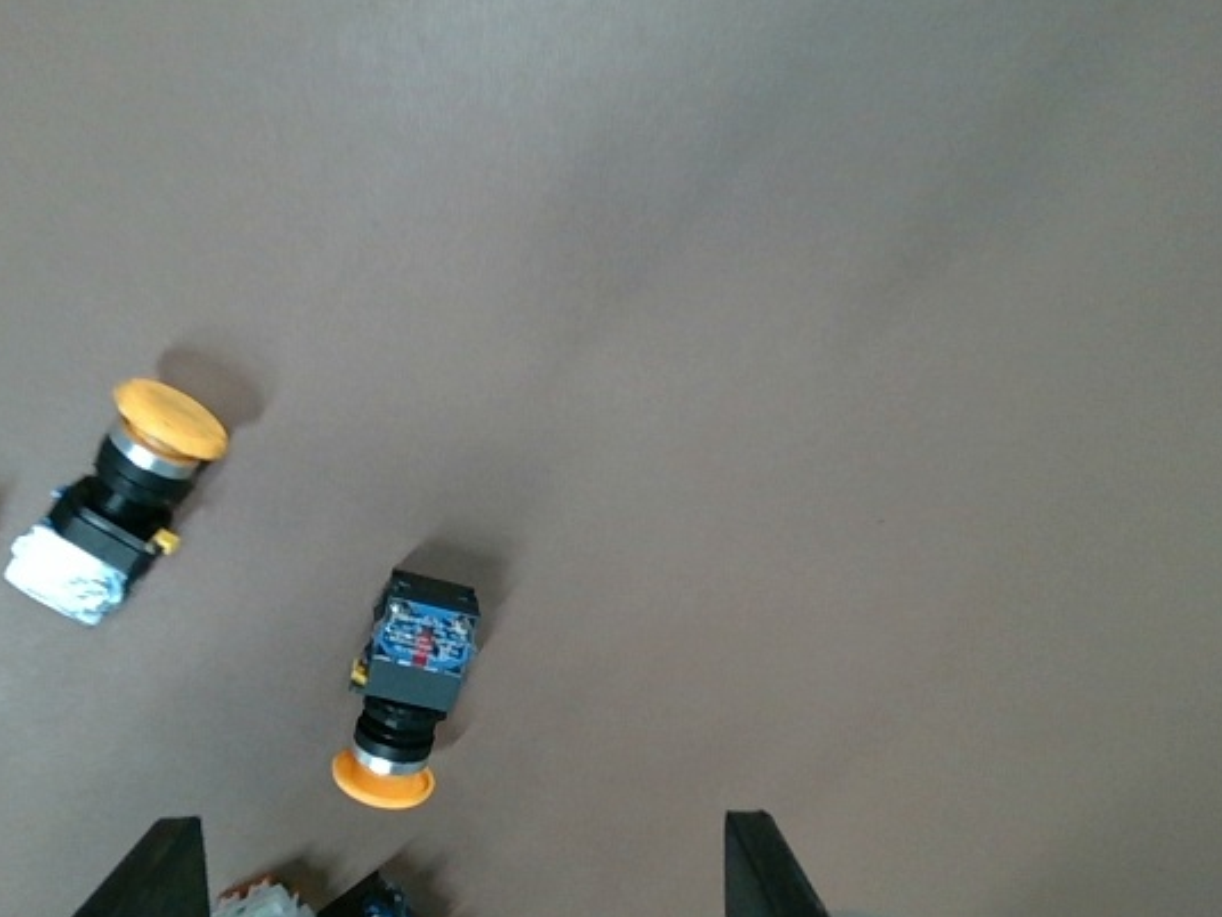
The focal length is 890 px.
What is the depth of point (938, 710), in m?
0.37
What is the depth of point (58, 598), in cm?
29.0
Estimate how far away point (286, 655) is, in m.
0.34
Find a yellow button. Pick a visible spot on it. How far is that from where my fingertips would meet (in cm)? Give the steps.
Where the fingertips would meet: pixel (467, 831), depth ≈ 16.4 cm
Yellow button: pixel (167, 420), depth ≈ 27.6 cm
Forward = object depth − fingertip depth = 27.6 − 16.4 = 11.2 cm
Right of the fingertips ≈ -10.1 cm
Down from the fingertips ≈ -8.8 cm
Straight-line distance = √(forward² + right² + down²) = √(11.2² + (-10.1)² + (-8.8)²) = 17.5 cm
